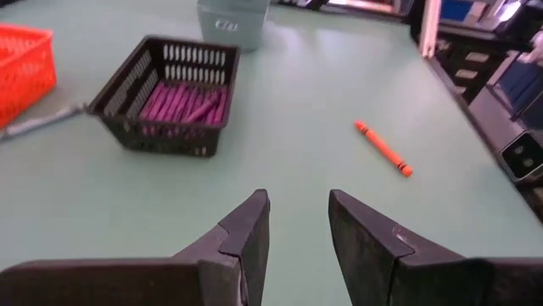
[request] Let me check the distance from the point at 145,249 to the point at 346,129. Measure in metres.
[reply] about 0.259 m
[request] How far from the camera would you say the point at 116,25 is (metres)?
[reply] about 0.449 m
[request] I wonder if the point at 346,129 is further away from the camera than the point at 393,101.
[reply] no
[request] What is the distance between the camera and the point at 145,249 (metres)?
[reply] about 0.196 m
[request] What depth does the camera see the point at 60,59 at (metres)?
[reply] about 0.354 m
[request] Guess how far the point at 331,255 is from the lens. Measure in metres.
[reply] about 0.219 m
